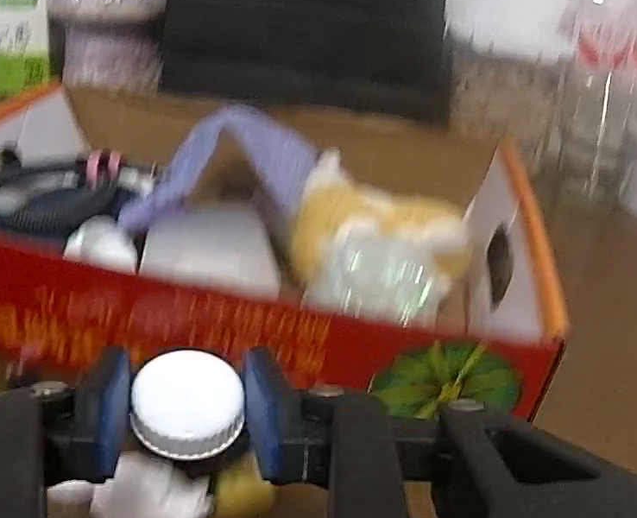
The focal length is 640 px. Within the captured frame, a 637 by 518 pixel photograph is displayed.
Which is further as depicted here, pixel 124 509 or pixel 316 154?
pixel 316 154

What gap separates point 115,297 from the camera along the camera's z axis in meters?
0.241

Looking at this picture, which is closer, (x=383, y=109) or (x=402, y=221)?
(x=402, y=221)

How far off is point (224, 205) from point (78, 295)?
0.126m

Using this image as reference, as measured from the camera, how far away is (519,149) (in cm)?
55.7

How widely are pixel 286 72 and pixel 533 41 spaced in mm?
223

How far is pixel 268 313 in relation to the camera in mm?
232

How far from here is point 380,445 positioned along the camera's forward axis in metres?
0.084

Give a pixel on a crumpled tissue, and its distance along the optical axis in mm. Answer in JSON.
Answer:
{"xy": [152, 502], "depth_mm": 203}

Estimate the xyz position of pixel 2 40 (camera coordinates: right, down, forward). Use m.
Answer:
(-0.336, -0.237, 0.605)

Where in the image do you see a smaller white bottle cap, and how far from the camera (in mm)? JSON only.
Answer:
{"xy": [188, 403], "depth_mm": 129}

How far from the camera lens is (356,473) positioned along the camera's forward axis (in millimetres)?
76

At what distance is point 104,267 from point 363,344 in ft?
0.332

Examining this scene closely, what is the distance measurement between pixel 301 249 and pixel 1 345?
0.158 m

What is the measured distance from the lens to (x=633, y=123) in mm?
527

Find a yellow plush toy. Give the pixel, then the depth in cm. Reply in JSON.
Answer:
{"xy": [368, 226], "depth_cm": 32.4}

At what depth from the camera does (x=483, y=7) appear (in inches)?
23.68

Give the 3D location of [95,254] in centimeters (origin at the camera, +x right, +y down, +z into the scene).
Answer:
(-11.2, -0.2, 31.0)

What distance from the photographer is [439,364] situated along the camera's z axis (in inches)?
9.16

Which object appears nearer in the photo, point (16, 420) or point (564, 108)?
point (16, 420)
